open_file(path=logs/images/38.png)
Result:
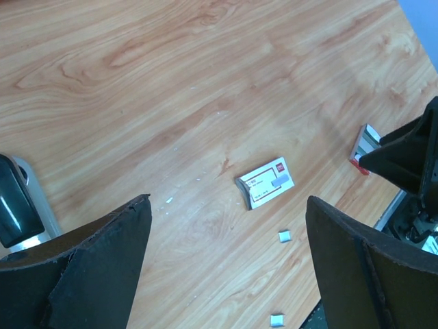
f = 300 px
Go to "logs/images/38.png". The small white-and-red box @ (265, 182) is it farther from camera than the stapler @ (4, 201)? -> Yes
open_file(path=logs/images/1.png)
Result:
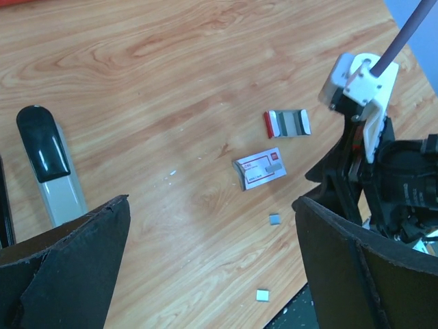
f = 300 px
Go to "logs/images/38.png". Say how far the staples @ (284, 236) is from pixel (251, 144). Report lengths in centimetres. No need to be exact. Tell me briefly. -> Going straight from the staples @ (284, 236) to pixel (251, 144) covers 12 centimetres.
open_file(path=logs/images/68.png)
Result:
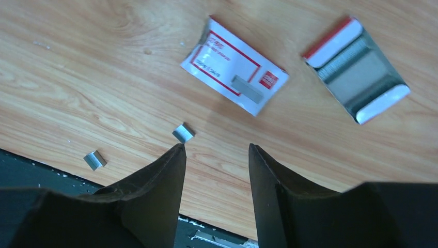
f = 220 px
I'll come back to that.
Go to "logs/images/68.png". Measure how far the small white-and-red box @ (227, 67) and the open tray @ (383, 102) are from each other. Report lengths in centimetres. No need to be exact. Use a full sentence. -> A straight line from the small white-and-red box @ (227, 67) to the open tray @ (383, 102) would be 11 centimetres long.
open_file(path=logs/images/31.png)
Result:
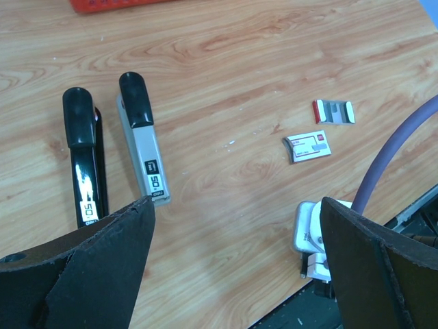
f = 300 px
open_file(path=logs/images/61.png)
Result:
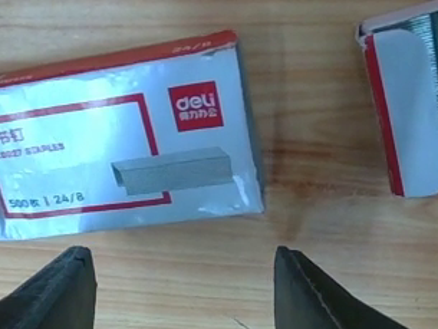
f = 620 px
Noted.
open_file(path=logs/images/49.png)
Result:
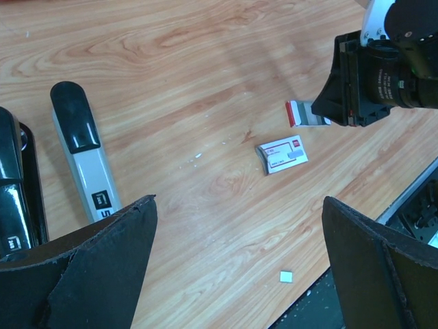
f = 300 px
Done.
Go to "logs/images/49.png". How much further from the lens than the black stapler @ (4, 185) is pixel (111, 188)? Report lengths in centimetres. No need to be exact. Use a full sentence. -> The front-to-back separation from the black stapler @ (4, 185) back to pixel (111, 188) is 4 centimetres.
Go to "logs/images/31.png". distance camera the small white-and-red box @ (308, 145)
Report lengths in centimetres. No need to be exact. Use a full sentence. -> From where the picture was taken, the small white-and-red box @ (308, 145) is about 42 centimetres away.
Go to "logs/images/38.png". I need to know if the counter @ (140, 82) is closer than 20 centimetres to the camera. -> No
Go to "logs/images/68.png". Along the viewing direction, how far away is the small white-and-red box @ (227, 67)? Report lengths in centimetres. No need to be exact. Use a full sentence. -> The camera is separated from the small white-and-red box @ (227, 67) by 15 centimetres.
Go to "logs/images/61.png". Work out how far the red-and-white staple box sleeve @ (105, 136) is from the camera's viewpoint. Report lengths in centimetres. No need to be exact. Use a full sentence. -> The red-and-white staple box sleeve @ (105, 136) has a depth from the camera of 13 centimetres.
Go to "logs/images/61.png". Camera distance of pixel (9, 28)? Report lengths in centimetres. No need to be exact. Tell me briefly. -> Pixel (9, 28) appears at a camera distance of 13 centimetres.
